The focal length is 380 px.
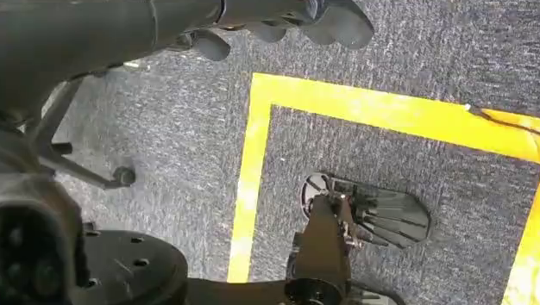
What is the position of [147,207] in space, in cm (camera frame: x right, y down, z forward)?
(-36.3, 16.2, 110.8)

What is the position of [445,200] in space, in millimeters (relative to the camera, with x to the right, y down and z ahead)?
(280, 77, 593)

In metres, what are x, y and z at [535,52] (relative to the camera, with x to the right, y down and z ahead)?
(0.367, -0.138, 0.511)

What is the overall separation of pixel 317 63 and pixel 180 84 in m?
0.41

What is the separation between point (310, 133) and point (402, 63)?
216 mm

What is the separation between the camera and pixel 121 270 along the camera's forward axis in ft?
0.69

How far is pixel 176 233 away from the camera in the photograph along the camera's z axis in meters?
1.04

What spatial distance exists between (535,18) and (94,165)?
4.022 ft

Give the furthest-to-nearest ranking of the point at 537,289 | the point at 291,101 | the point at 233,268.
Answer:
the point at 233,268 > the point at 291,101 > the point at 537,289

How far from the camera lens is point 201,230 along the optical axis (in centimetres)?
97.4

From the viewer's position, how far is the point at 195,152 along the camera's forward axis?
960mm

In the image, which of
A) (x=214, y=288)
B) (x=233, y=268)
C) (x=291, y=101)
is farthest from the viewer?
(x=233, y=268)

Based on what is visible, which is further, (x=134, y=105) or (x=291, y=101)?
(x=134, y=105)

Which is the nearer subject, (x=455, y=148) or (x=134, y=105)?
(x=455, y=148)

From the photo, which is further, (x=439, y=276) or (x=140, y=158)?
(x=140, y=158)

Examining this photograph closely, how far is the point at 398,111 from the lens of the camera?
0.63 metres

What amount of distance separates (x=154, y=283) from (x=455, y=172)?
20.33 inches

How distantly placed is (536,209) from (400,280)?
0.800ft

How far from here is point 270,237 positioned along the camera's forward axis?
834 mm

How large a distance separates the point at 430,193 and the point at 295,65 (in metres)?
0.35

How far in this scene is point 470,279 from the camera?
0.58 m

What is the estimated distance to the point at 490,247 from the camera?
561mm

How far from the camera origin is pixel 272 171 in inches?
31.97
